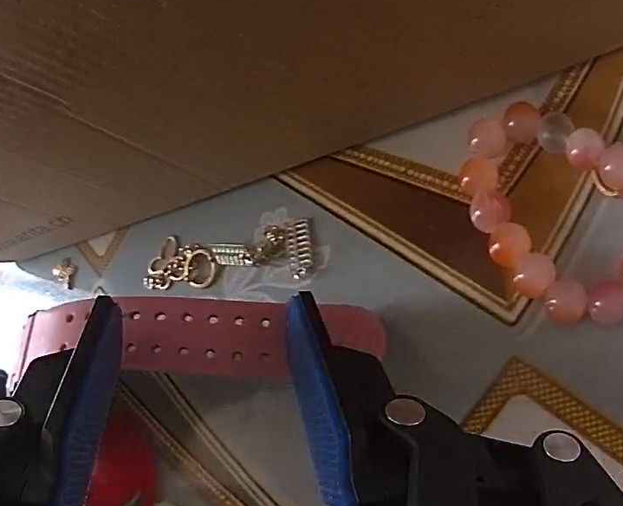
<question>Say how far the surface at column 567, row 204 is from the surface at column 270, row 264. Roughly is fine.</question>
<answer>About 9 centimeters.</answer>
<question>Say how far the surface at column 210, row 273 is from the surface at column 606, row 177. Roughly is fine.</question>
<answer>About 13 centimeters.</answer>
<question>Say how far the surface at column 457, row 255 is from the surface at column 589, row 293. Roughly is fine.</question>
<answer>About 4 centimeters.</answer>
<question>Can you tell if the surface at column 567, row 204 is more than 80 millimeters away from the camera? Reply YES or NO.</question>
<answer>YES.</answer>
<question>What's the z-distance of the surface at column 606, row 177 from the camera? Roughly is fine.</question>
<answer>About 11 centimeters.</answer>
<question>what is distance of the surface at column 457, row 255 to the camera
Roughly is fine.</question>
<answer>About 14 centimeters.</answer>
